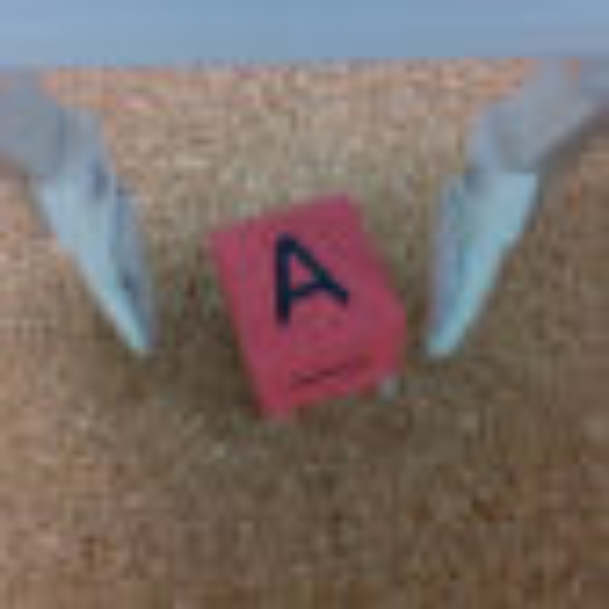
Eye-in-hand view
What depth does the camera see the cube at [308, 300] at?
168 mm
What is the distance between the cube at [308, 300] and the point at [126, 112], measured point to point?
92 mm
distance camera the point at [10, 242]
202 mm
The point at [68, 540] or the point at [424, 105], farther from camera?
The point at [424, 105]
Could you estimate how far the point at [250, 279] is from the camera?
168 mm
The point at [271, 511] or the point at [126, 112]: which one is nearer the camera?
The point at [271, 511]
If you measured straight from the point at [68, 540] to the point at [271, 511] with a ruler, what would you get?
44 mm
